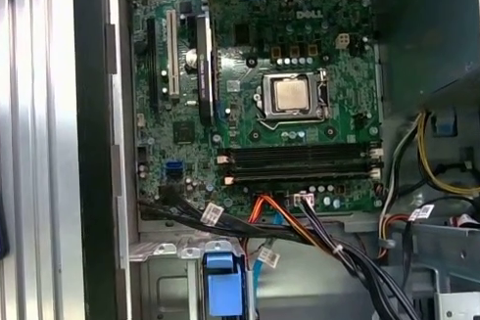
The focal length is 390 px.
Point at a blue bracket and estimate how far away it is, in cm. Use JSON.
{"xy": [222, 270], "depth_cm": 24.9}
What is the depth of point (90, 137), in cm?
23.3
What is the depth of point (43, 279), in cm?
40.9
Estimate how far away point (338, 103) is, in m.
0.39
